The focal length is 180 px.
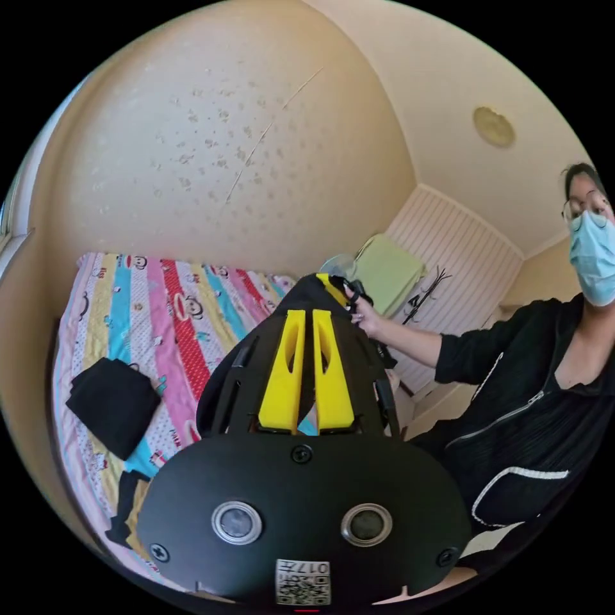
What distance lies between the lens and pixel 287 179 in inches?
43.84

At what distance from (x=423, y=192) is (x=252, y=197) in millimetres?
2661

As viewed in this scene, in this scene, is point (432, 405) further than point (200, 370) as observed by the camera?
Yes

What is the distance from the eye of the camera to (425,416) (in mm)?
1705

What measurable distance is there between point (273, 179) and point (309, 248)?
82.6 centimetres

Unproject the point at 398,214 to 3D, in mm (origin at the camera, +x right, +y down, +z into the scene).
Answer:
(1397, -1566, 2407)

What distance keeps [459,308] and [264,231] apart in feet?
8.645

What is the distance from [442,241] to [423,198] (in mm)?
761

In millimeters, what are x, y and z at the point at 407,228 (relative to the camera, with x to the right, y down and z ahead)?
(1507, -1317, 2360)

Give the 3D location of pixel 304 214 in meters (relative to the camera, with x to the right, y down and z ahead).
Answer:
(-0.043, -0.873, 1.455)

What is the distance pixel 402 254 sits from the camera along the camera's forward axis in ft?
7.284

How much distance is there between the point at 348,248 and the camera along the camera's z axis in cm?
225.5

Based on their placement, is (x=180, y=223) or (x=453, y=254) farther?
(x=453, y=254)

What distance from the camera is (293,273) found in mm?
1908

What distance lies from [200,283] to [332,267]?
3.462 feet

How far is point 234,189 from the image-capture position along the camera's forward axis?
0.944 m

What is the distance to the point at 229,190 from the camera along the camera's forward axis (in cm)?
93.1

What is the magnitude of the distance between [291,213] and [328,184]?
44.6 centimetres

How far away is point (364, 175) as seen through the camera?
1.478 meters

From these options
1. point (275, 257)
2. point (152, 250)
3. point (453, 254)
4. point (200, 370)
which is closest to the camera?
point (200, 370)

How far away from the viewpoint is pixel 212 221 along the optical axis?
1004 mm

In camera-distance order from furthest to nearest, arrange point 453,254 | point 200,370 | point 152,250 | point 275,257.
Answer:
point 453,254 → point 275,257 → point 152,250 → point 200,370
